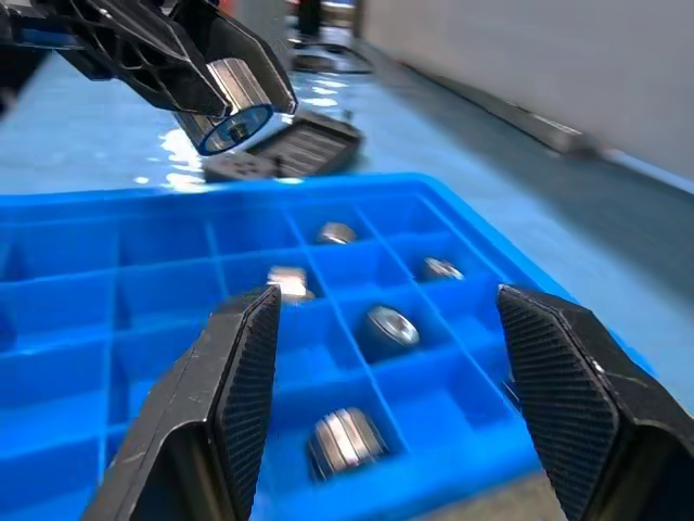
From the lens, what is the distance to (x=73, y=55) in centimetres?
15.9

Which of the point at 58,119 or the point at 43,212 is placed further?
the point at 58,119

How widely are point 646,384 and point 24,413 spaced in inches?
8.81

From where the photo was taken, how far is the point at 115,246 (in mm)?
258

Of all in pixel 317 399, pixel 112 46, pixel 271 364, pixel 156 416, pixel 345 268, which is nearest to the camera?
pixel 156 416

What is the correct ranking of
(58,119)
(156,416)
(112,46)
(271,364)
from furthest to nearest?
(58,119)
(112,46)
(271,364)
(156,416)

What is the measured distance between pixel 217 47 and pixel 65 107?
0.466 metres

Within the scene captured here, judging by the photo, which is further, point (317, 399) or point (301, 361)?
point (301, 361)

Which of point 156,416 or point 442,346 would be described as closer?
point 156,416

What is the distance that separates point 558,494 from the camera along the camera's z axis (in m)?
0.075

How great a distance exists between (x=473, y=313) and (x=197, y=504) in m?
0.229

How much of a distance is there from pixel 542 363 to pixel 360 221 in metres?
0.235

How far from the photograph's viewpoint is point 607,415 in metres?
0.063

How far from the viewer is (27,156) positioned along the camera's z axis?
0.406 metres

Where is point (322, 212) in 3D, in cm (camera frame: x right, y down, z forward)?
(-1.5, -3.5, 30.1)

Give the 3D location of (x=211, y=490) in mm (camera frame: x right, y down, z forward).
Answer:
(-20, 34, 63)

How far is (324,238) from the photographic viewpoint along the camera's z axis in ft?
0.925

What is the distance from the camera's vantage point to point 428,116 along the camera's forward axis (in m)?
0.672

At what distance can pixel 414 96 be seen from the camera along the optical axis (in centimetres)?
76.9

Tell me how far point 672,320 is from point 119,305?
1.228ft

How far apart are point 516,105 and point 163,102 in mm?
668

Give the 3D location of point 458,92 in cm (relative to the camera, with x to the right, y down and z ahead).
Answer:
(21.3, -31.9, 80.3)

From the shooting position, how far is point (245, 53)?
0.571ft
